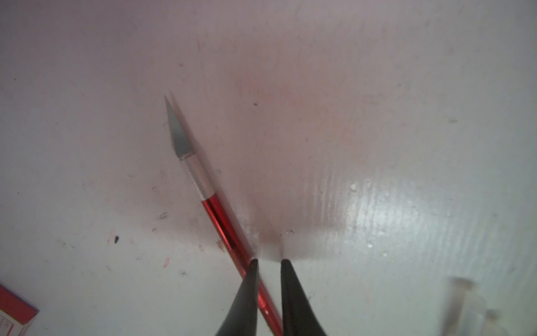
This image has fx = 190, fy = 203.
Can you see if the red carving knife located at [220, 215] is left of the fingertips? yes
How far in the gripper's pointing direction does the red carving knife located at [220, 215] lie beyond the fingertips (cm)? 1.2
